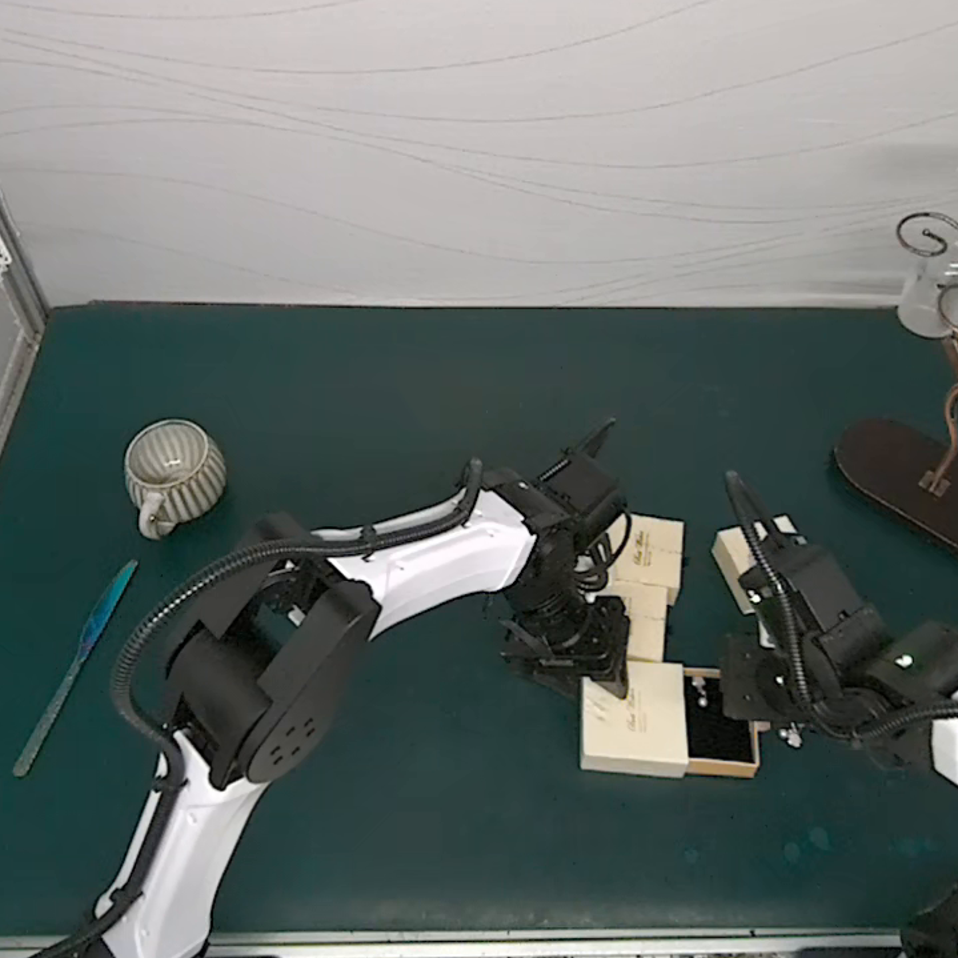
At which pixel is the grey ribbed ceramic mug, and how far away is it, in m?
(175, 464), 1.074 m
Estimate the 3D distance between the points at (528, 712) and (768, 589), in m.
0.31
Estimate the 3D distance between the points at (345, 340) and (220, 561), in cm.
78.3
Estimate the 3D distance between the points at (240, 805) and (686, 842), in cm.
43.7
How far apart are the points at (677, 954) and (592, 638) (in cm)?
25.7
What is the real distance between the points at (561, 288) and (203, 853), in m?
0.82
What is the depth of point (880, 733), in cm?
58.7
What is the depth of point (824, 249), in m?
1.21
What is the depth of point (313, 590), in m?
0.58
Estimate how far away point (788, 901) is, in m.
0.82
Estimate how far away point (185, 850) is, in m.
0.58
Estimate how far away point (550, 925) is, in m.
0.80
